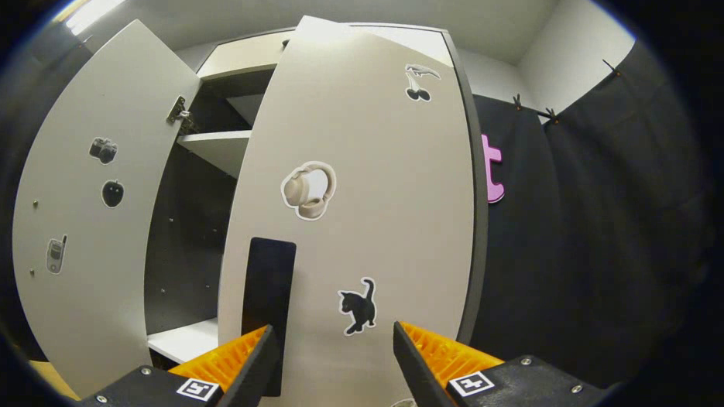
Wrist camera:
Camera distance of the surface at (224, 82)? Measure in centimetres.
Looks like 40.2 cm.

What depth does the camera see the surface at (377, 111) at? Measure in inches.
Maybe 10.7 in.

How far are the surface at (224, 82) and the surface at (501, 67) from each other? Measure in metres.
Looks like 2.126 m.

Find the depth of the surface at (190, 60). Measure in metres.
It's 0.379 m away.

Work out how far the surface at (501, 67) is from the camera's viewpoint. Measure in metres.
It's roughly 1.524 m from the lens.

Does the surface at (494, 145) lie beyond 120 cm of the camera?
No

